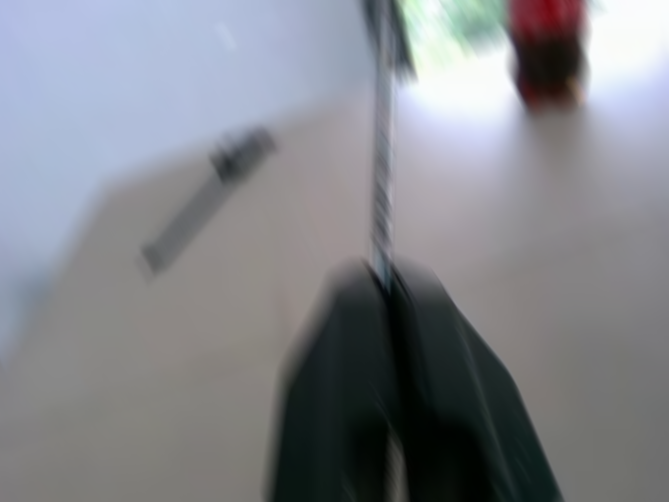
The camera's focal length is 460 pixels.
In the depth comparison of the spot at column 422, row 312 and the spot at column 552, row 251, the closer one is the spot at column 422, row 312.
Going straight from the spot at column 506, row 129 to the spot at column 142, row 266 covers 0.31 meters.
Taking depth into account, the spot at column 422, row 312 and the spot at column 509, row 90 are 0.39 meters apart.
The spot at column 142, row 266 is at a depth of 0.37 meters.
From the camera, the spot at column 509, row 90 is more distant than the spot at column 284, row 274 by 0.11 meters.
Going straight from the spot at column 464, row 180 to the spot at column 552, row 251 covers 0.10 meters.
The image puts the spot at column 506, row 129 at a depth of 0.35 meters.
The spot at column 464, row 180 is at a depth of 0.31 meters.
